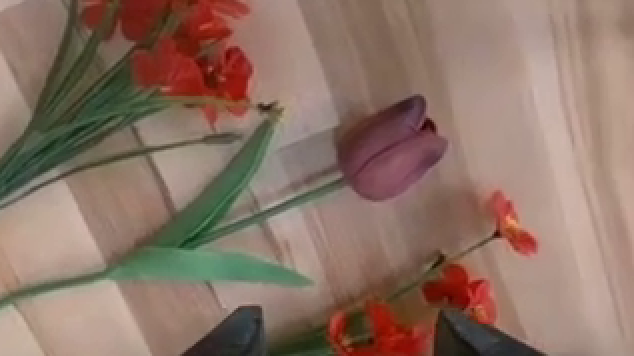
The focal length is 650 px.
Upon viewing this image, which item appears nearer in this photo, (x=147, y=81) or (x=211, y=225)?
(x=147, y=81)

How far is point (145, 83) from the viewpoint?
271mm

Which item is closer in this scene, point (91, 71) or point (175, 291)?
point (91, 71)

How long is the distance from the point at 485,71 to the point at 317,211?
10.2 centimetres

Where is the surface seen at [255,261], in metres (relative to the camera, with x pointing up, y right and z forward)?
(-0.041, -0.030, 0.313)

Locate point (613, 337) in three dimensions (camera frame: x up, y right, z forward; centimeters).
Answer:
(-8.5, 15.7, 34.2)

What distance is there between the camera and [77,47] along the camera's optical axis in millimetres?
290

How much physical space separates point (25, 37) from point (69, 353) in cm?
15.9

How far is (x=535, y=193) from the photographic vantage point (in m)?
0.320

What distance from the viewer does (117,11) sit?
284 millimetres

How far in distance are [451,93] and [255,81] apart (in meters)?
0.091

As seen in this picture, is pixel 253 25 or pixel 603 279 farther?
pixel 603 279

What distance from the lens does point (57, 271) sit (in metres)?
0.316

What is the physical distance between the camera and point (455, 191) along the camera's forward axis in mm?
317

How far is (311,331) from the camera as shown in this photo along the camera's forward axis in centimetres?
33.0

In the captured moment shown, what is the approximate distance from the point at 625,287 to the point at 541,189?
0.239 feet

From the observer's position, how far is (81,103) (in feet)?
0.946

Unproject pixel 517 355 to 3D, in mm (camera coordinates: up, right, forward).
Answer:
(-23, 26, 84)

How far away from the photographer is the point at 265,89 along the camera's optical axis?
0.301 metres

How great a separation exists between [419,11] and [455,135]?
0.060 metres

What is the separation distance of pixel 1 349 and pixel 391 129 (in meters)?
0.229
